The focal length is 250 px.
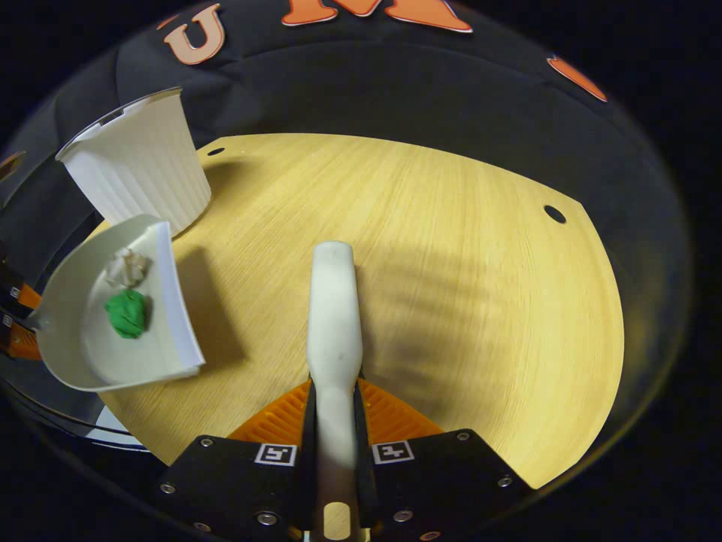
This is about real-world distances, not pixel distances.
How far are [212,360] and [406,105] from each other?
0.51 meters

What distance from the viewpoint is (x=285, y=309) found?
0.660 feet

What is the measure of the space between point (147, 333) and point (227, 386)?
108 mm

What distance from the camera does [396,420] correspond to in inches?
3.66

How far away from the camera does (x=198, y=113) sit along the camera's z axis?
394 mm

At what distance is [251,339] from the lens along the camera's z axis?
183 mm

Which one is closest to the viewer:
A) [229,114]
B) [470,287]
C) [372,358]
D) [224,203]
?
[372,358]

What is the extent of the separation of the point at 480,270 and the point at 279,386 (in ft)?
0.75

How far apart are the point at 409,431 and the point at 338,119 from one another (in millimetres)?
528

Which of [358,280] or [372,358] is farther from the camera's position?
[358,280]

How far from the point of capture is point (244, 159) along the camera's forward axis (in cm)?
37.5

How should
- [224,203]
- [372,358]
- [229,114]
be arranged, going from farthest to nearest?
[229,114], [224,203], [372,358]

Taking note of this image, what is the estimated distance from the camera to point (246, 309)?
19.9 cm

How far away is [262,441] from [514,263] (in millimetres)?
294

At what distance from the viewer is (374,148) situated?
1.264 feet

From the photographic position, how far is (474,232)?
0.27m

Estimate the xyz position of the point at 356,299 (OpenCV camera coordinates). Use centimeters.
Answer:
(-0.2, 2.2, 15.8)

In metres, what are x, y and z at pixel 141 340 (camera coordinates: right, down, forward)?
(-0.215, 0.079, 0.153)

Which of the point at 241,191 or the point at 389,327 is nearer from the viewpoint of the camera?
the point at 389,327

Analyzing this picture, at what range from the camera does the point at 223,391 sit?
15.2cm

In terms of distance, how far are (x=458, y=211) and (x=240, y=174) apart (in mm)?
347

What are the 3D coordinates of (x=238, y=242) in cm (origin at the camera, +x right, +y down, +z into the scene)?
(-13.9, -3.8, 24.7)

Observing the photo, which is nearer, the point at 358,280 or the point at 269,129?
the point at 358,280
